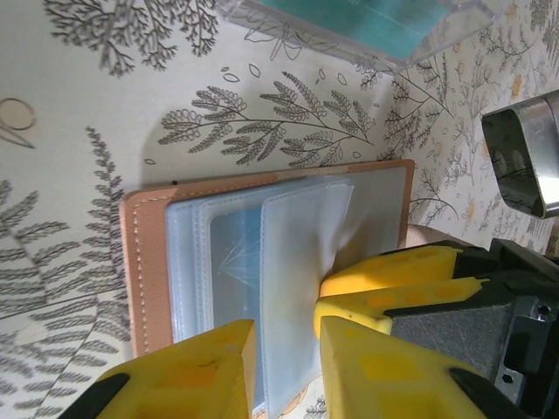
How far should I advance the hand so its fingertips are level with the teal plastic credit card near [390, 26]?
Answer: Close to 0.087 m.
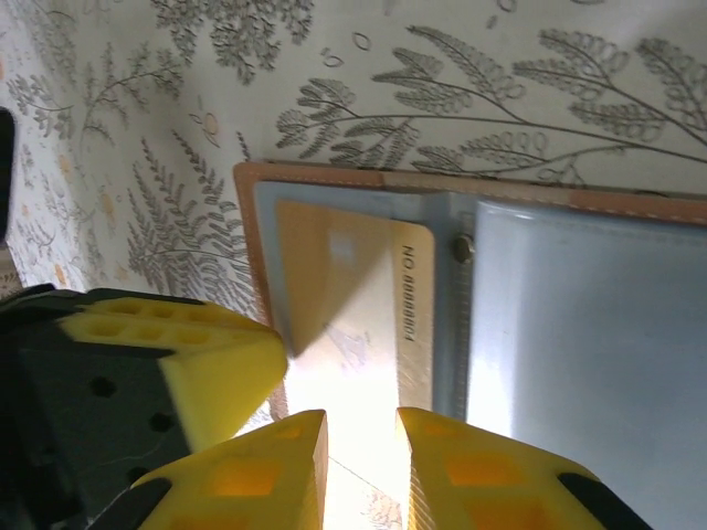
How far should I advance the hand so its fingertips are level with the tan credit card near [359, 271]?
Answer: Close to 0.031 m.
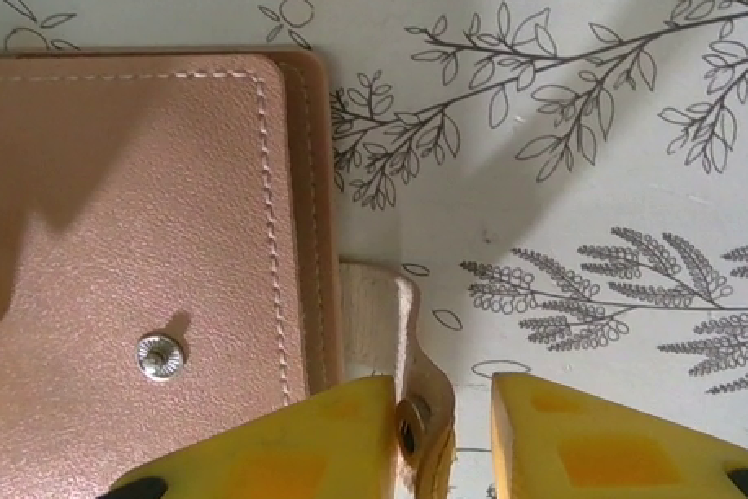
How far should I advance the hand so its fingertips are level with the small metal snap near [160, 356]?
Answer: Close to 0.017 m.
